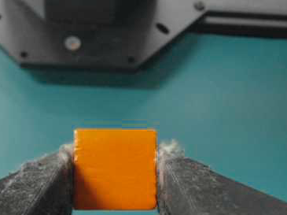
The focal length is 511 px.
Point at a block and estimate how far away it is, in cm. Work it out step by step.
Pixel: (115, 168)
Edge pixels: (114, 129), (114, 209)
Size in the image = 209 - 129 = 80 px
Real size ≈ 2.5 cm
Depth = focal length · real size / size in the image = 511 · 2.5 / 80 = 16.0 cm
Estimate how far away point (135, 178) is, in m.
0.16
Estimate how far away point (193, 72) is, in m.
0.37
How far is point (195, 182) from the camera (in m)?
0.12
